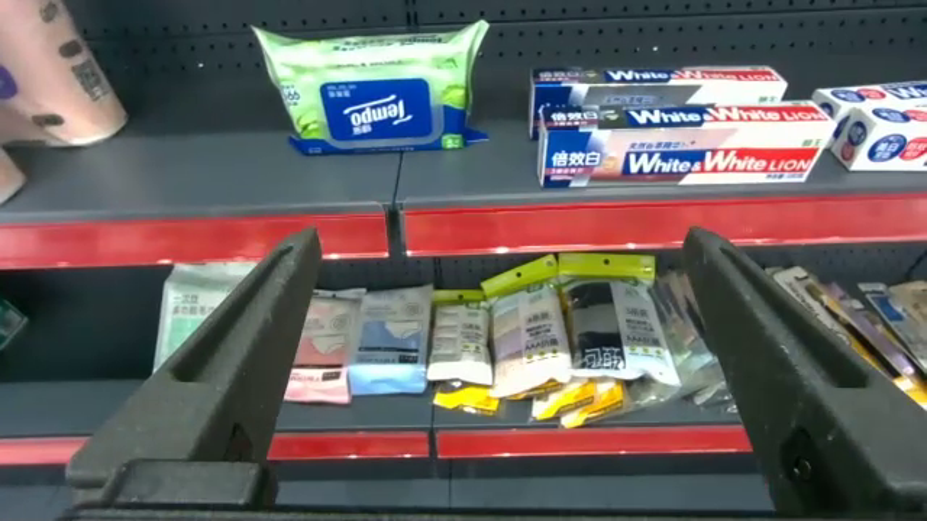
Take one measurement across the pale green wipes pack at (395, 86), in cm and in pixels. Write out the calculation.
True size ≈ 16.5 cm
Opposite edges: (280, 90), (471, 85)
Size in pixels = √((471 - 280)² + (90 - 85)²) = 191 px
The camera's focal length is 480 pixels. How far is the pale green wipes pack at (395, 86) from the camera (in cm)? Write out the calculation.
Depth = focal length · true size / size in pixels = 480 · 16.5 / 191 = 41.5 cm
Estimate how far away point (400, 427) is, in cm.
69.2
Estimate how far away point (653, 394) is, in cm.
63.9
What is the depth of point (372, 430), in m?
0.69
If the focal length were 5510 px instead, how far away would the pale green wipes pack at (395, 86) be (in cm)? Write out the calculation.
Depth = focal length · true size / size in pixels = 5510 · 16.5 / 191 = 476.0 cm
